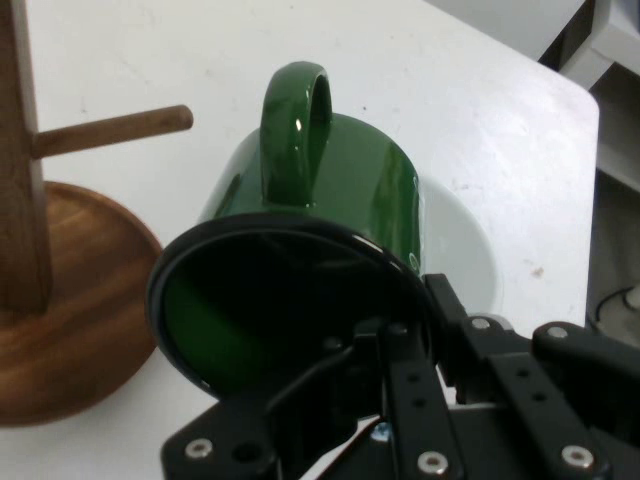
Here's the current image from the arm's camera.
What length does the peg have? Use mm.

62 mm

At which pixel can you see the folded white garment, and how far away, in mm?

no folded white garment visible

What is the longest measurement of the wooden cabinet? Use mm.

not found

